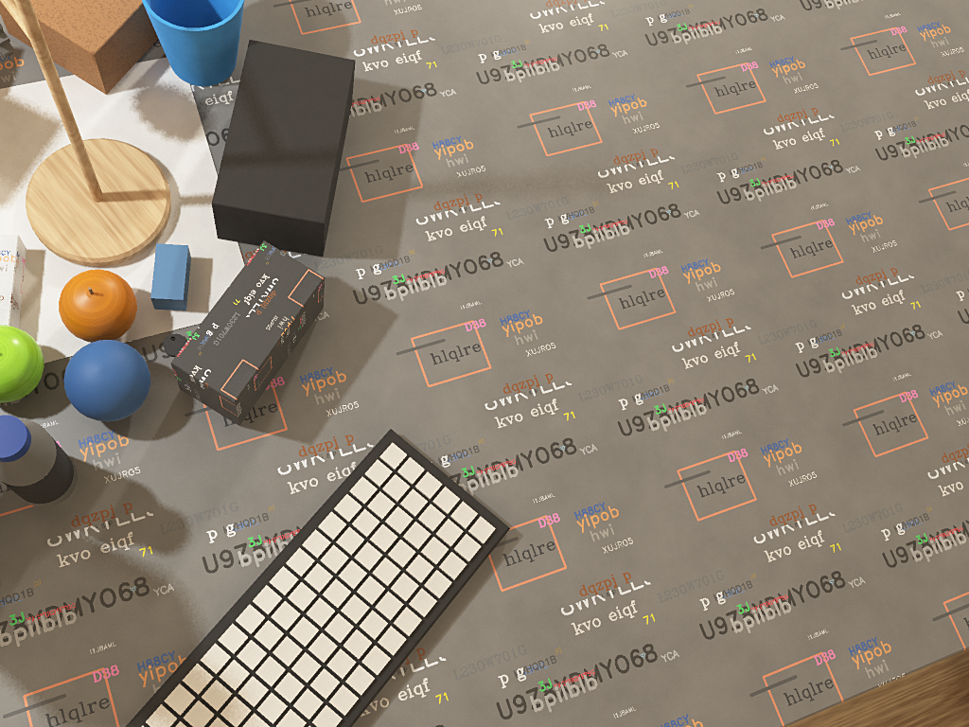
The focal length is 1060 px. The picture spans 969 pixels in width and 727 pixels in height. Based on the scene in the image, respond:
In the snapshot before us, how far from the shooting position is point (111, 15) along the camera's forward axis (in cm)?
91.7

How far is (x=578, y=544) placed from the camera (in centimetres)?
89.8

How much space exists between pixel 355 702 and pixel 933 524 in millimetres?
535

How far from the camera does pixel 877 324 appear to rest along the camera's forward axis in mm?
1014

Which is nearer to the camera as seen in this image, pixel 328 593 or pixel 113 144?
pixel 328 593

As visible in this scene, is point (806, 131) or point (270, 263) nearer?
point (270, 263)

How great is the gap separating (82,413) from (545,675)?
42.2 centimetres

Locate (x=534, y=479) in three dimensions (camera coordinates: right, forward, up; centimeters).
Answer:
(4.3, 91.0, -9.9)

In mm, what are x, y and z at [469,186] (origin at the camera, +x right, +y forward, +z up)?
(-14, 991, 165)

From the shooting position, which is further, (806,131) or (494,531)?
(806,131)

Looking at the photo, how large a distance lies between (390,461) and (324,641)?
0.152 meters

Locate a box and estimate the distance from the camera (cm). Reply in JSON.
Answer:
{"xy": [284, 149], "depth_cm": 89.6}

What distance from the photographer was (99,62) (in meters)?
0.917

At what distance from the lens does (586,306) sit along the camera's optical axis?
3.184 ft

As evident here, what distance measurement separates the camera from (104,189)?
916mm

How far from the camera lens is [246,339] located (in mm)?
837

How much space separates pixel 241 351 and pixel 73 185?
0.231 meters

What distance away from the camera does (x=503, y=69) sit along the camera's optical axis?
3.407 feet
